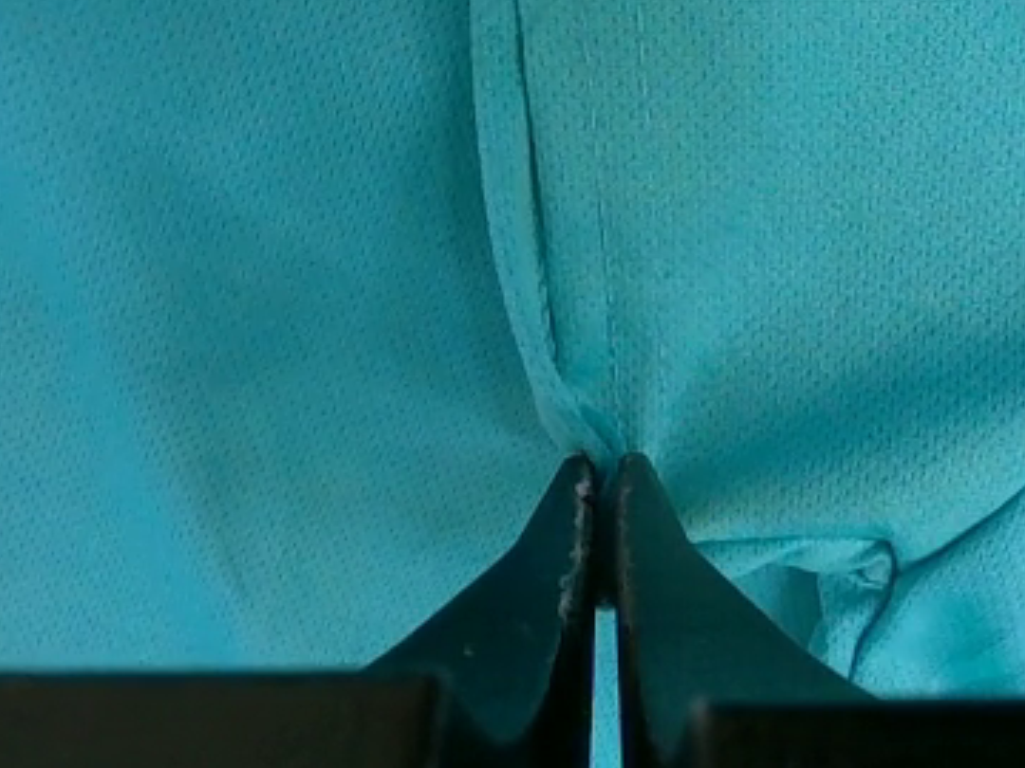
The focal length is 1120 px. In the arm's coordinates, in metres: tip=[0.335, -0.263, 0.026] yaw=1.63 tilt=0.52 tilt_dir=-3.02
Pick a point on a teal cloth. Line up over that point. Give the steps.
Teal cloth: at (274, 100)
Going straight down, the gripper lands at: (602, 442)
Gap right in the picture ≈ -0.042 m
Gap up in the picture ≈ 0.049 m
Picture right, in the arm's axes = (cos(yaw), sin(yaw)) = (cos(1.63), sin(1.63)) = (-0.059, 0.998)
Picture up, in the arm's axes = (-sin(yaw), cos(yaw)) = (-0.998, -0.059)
Move = gap right × picture right + gap up × picture up = -0.042 × (-0.059, 0.998) + 0.049 × (-0.998, -0.059) = (-0.046, -0.045) m
New position = tip + move = (0.335, -0.263) + (-0.046, -0.045) = (0.289, -0.308) m
Length of the move = √((-0.046)² + (-0.045)²) = 0.064 m
Lined up to begin with (within 0.02 m)? 0.064 ≥ 0.02, so no
